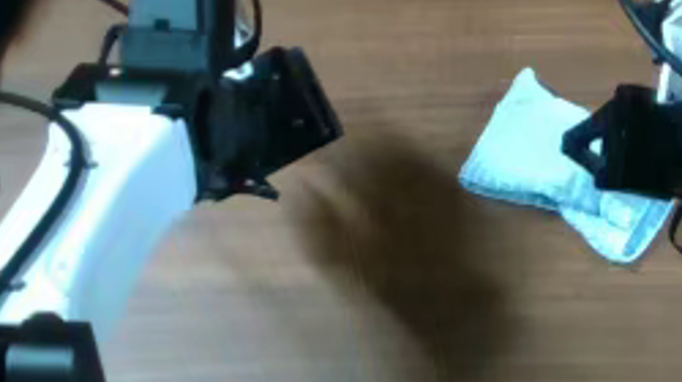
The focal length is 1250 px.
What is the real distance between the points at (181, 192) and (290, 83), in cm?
20.3
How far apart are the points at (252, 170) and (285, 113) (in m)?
0.044
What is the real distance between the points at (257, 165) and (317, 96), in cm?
6.1
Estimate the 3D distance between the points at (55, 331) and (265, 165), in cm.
36.2
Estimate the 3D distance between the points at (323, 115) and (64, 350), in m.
0.385
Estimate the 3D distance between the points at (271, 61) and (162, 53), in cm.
12.4
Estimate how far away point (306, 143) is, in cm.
81.3
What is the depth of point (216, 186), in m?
0.829
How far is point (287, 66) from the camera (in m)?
0.807
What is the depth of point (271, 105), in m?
0.802
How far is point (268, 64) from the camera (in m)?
0.809
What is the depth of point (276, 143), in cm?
81.4
